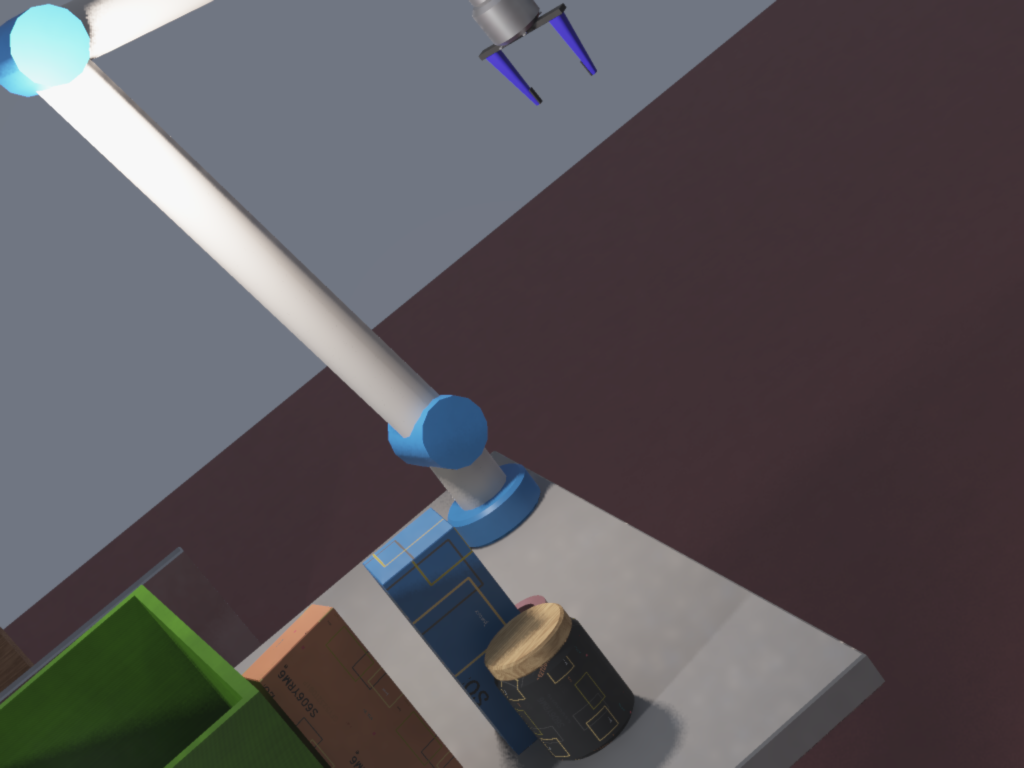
[INFO] closest to lens, the jar near (559, 682) or the surface at (263, 583): the jar near (559, 682)
[INFO] depth at the box near (452, 611): 1.64m
[INFO] sensor-to-surface at (318, 308) distance: 1.98m
[INFO] the surface at (919, 102) observed depth: 5.07m
[INFO] viewer distance to the surface at (457, 549): 1.64m
[INFO] depth at the surface at (517, 681): 1.59m
